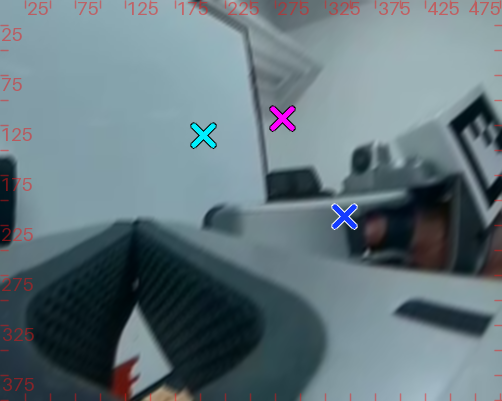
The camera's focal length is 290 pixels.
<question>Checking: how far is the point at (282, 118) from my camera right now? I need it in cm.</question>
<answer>347.4 cm</answer>
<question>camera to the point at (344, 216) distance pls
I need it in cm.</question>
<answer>14.5 cm</answer>
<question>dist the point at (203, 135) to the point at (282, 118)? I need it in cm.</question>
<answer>292.0 cm</answer>
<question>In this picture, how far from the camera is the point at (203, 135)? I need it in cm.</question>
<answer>70.4 cm</answer>
